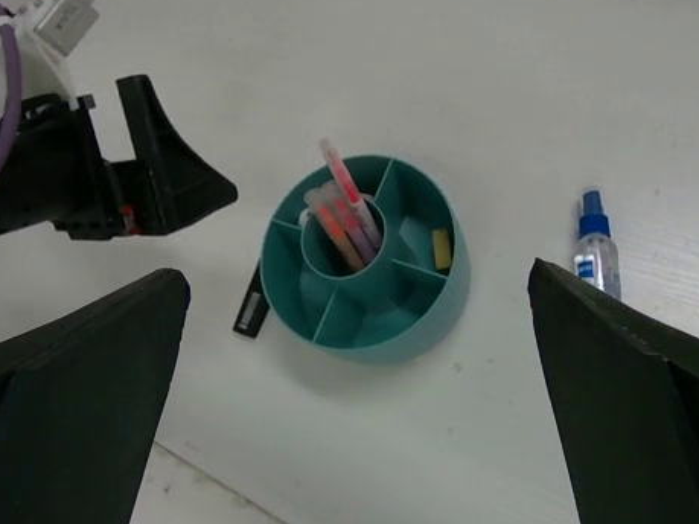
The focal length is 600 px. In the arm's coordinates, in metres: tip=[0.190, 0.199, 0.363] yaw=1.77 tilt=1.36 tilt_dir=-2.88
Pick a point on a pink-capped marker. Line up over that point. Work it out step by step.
Pink-capped marker: pixel (332, 157)
Where the gripper would land: (510, 432)
Gap right in the picture ~ -0.081 m
Gap up in the picture ~ 0.156 m
Picture right, in the arm's axes = (cos(yaw), sin(yaw)) = (cos(1.77), sin(1.77)) = (-0.198, 0.980)
Picture up, in the arm's axes = (-sin(yaw), cos(yaw)) = (-0.980, -0.198)
Move = gap right * picture right + gap up * picture up = -0.081 * (-0.198, 0.980) + 0.156 * (-0.980, -0.198) = (-0.137, -0.110) m
Goal = tip + move = (0.190, 0.199) + (-0.137, -0.110) = (0.053, 0.089) m
Length of the move = sqrt((-0.137)**2 + (-0.110)**2) = 0.176 m
Lined up already (within 0.02 m)? 0.176 >= 0.02, so no
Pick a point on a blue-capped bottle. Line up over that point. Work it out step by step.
Blue-capped bottle: pixel (596, 250)
Where the gripper would land: (510, 432)
Gap right in the picture ~ 0.080 m
Gap up in the picture ~ 0.122 m
Picture right, in the arm's axes = (cos(yaw), sin(yaw)) = (cos(1.77), sin(1.77)) = (-0.198, 0.980)
Picture up, in the arm's axes = (-sin(yaw), cos(yaw)) = (-0.980, -0.198)
Move = gap right * picture right + gap up * picture up = 0.080 * (-0.198, 0.980) + 0.122 * (-0.980, -0.198) = (-0.135, 0.054) m
Goal = tip + move = (0.190, 0.199) + (-0.135, 0.054) = (0.055, 0.253) m
Length of the move = sqrt((-0.135)**2 + 0.054**2) = 0.145 m
Lined up already (within 0.02 m)? 0.145 >= 0.02, so no
